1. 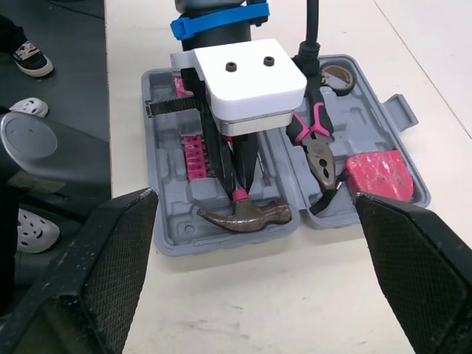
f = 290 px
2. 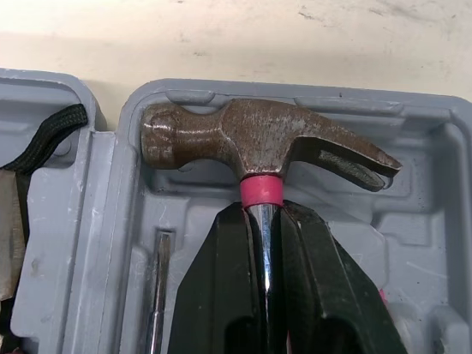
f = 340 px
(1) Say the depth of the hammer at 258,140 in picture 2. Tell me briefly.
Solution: Looks like 96 mm.
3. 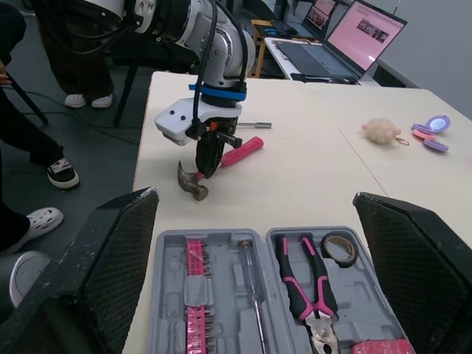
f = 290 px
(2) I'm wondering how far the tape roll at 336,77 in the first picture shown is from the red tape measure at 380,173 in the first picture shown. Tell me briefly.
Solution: Approximately 136 mm.
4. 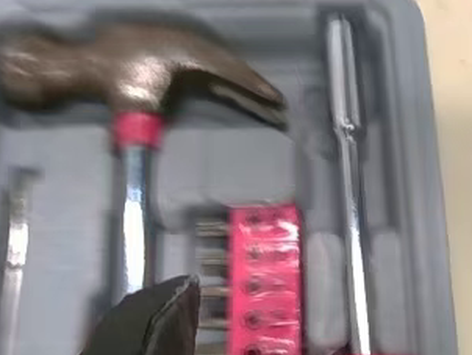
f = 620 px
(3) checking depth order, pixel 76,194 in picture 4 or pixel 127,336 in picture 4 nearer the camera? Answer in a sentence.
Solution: It's pixel 127,336 in picture 4.
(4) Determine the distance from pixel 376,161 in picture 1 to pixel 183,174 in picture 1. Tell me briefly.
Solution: About 183 mm.
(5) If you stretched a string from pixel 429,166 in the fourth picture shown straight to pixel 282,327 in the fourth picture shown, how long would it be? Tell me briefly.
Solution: About 54 mm, straight-line.
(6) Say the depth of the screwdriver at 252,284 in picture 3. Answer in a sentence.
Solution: It's 308 mm away.
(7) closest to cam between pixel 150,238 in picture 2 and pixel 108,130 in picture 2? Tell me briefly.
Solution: Going with pixel 150,238 in picture 2.
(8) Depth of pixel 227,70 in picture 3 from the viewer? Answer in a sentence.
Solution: It's about 349 mm away.
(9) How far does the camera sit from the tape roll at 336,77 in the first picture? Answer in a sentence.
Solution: The depth is 339 mm.
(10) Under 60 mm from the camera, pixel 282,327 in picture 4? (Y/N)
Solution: N.
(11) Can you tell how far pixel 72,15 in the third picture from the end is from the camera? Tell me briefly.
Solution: About 145 mm from the camera.
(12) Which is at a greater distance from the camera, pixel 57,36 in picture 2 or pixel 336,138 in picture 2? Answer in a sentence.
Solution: Pixel 57,36 in picture 2 lies farther out.
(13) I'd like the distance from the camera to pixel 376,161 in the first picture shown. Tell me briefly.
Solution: Somewhere near 275 mm.
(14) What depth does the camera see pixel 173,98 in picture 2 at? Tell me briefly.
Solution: 113 mm or so.
